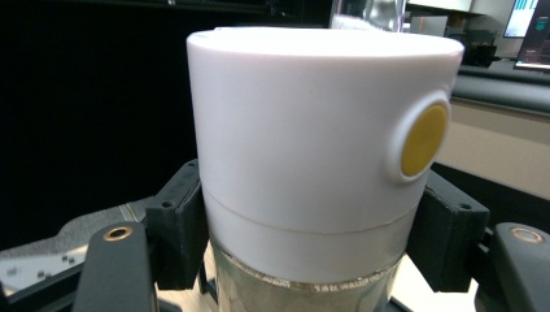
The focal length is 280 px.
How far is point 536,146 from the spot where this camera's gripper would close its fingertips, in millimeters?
1537

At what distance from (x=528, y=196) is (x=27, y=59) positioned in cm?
197.8

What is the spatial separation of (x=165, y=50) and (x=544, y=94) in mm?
1605

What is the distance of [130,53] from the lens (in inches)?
43.58

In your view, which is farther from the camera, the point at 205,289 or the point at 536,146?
the point at 536,146

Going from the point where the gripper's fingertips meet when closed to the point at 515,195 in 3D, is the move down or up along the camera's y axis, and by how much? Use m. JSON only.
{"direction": "down", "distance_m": 0.169}

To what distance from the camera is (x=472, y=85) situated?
1.362 metres

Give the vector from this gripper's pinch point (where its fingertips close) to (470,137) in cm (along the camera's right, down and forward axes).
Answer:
(93.2, -9.6, 123.5)

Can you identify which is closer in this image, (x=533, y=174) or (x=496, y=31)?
(x=533, y=174)

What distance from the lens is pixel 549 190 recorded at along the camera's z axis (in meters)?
1.202

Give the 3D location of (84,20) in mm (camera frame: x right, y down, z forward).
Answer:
(-665, -475, 981)

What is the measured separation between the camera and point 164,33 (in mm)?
1159

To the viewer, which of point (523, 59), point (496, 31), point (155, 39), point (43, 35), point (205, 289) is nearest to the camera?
point (205, 289)

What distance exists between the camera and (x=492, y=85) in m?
1.324

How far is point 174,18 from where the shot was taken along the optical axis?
1.171 m

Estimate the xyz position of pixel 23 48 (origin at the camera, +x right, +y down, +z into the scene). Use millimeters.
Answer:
(-802, -342, 898)

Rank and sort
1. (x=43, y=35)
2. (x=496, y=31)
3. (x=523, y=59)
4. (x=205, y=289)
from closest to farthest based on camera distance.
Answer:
(x=205, y=289)
(x=43, y=35)
(x=523, y=59)
(x=496, y=31)

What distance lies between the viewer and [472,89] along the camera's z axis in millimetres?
1326

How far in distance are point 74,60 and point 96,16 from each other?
0.177m

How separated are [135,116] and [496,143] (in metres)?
1.601

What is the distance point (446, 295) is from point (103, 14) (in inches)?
50.24

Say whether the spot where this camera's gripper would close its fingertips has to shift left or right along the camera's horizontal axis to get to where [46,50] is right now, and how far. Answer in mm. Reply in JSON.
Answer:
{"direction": "left", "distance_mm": 773}

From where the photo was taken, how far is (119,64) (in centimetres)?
109.4

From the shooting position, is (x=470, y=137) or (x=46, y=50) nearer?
(x=46, y=50)

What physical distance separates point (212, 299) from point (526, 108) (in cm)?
143.8

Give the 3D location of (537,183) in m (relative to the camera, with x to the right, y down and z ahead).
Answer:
(1.147, 0.122, 1.222)

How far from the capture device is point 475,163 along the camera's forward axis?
1366 mm
